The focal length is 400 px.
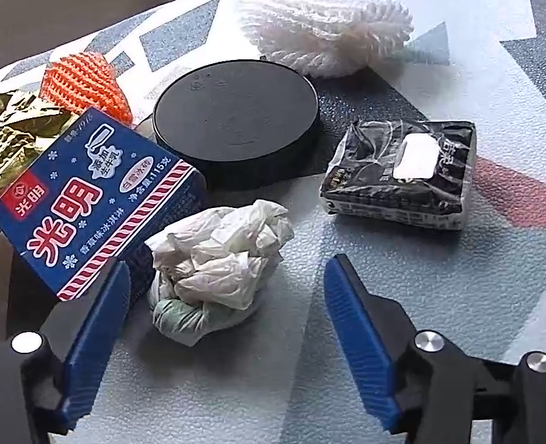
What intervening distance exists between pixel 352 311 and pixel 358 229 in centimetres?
8.1

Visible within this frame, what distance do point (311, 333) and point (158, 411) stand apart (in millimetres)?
70

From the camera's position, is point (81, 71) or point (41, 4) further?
point (41, 4)

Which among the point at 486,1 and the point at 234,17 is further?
the point at 234,17

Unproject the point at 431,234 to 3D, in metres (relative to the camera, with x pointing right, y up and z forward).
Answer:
(0.067, -0.007, 0.163)

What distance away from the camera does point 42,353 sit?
0.236 ft

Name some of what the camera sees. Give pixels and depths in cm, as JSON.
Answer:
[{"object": "crumpled white wad", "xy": [228, 242], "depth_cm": 14.0}, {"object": "black disc", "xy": [238, 125], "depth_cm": 20.2}, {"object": "blue carton", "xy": [98, 210], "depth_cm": 16.7}]

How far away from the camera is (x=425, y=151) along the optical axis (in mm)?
159

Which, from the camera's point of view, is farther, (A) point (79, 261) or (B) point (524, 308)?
(A) point (79, 261)

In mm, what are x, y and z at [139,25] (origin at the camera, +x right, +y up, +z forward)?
(-171, 252, 454)

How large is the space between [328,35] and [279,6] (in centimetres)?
5.2

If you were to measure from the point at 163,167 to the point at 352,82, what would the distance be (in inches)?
5.41

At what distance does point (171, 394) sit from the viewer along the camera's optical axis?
15.2 cm

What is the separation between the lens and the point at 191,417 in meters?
0.144

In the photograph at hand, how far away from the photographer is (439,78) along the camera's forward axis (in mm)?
219

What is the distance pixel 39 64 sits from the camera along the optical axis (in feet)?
1.627

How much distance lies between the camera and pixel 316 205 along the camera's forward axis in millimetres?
192

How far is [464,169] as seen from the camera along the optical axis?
0.492ft
